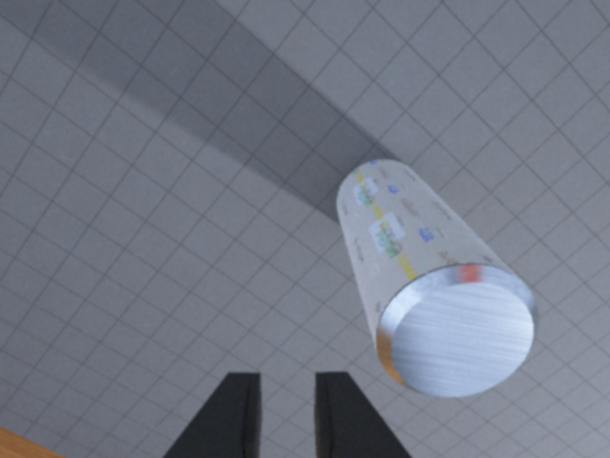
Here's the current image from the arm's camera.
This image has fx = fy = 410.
### Check which of the can seen at [431, 286] and the surface at [520, 379] is farther from the camera.
The surface at [520, 379].

### Quick one: depth of the surface at [156, 265] in inches?
10.5 inches.

### Tell me how far into the scene the surface at [92, 307] sits, measured from the camera. Give it in inches.
11.0 inches.

### Which is the more faraway one, the surface at [233, 132] or the surface at [456, 241]?
The surface at [233, 132].

### Judging from the image, how far is the surface at [456, 241] from the can seen at [431, 286] in inches?
0.9 inches.

